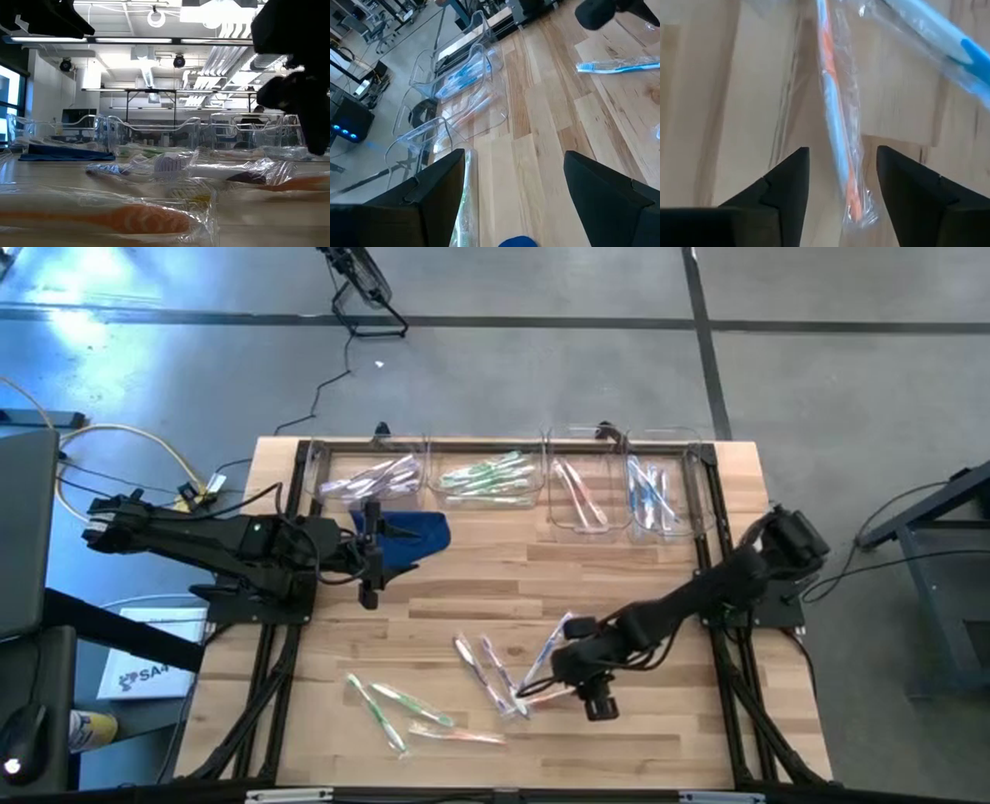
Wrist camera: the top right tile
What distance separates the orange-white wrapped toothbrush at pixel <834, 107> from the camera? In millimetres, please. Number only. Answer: 136
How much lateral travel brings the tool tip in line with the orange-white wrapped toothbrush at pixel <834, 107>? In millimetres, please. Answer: 5 left
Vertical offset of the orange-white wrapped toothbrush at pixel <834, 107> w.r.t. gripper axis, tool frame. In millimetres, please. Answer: 11 up
